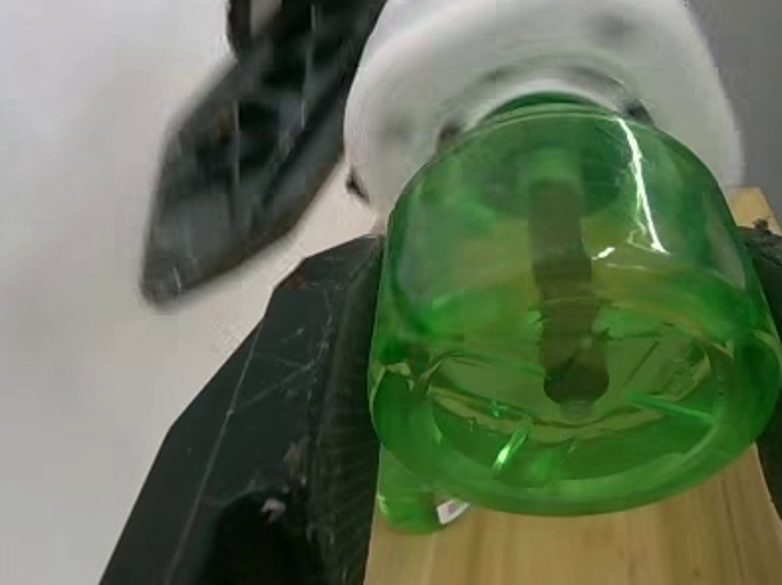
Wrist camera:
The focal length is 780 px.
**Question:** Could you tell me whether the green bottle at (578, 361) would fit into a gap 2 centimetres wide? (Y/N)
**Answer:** N.

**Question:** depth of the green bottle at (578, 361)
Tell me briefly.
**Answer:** The z-distance from the camera to the green bottle at (578, 361) is 8 centimetres.

